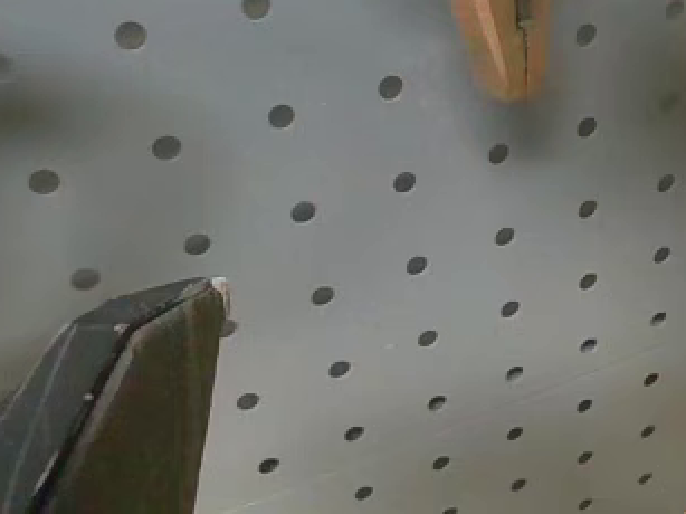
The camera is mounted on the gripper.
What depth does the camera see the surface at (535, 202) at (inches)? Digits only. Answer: 9.2
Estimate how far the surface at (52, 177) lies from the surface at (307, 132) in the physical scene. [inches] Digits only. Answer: 2.2
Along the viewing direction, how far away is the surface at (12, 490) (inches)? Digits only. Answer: 2.7
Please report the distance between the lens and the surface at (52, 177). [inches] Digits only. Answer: 7.6
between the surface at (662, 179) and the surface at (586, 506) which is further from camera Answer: surface at (586, 506)
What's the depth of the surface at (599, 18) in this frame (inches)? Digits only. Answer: 8.3
